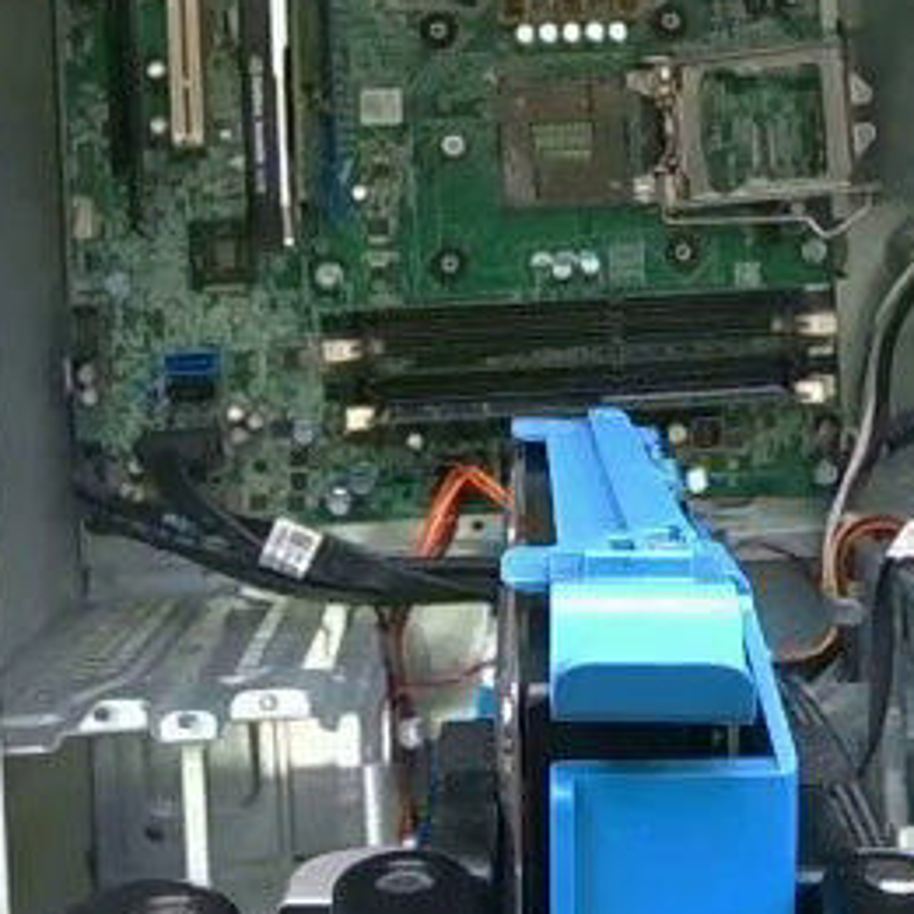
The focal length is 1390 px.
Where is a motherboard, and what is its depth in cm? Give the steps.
Position in the image: (460, 120)
Opposite edges: (64, 150), (859, 122)
Size in pixels = √((859 - 64)² + (150 - 122)²) = 795 px
Actual size ≈ 24.8 cm
Distance = focal length × actual size / size in pixels = 1390 × 24.8 / 795 = 43.4 cm
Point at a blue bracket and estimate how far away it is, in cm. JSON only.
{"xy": [670, 845], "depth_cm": 11.4}
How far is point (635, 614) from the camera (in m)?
0.119
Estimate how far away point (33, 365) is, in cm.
39.3
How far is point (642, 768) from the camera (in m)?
0.116
